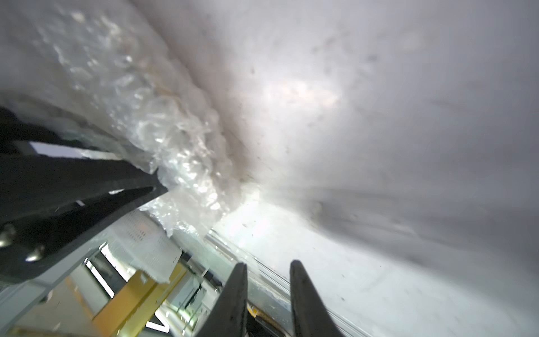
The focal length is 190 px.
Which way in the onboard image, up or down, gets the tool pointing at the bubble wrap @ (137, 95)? up
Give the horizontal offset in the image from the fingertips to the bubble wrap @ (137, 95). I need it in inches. 1.7 left
